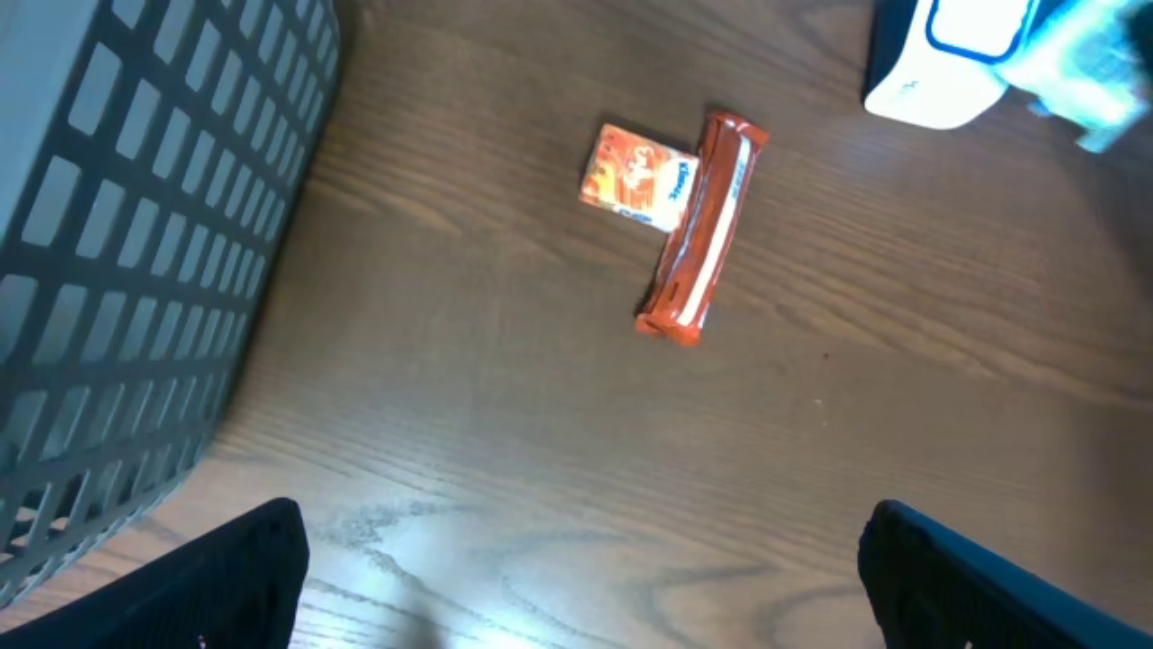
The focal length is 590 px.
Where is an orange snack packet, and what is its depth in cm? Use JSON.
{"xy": [674, 309], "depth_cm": 41.9}
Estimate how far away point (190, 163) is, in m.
0.238
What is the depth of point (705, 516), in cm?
43.4
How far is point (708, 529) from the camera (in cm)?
43.3
